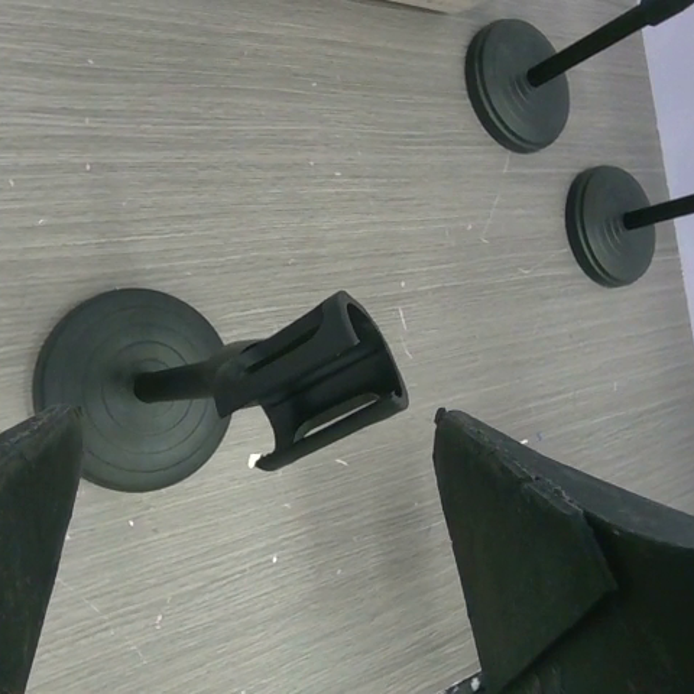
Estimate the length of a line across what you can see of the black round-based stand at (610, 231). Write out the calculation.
Actual span ≈ 10.9 cm
Endpoints: (597, 166), (621, 285)
Apparent span = √((621 - 597)² + (285 - 166)²) = 121 px
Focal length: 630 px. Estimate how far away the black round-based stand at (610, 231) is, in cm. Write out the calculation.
Distance = focal length · actual span / apparent span = 630 · 10.9 / 121 = 56.8 cm
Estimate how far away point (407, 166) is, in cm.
46.6
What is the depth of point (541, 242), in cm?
53.1
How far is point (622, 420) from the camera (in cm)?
56.3
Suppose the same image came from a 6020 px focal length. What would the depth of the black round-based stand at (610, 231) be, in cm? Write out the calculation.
Distance = focal length · actual span / apparent span = 6020 · 10.9 / 121 = 542.3 cm
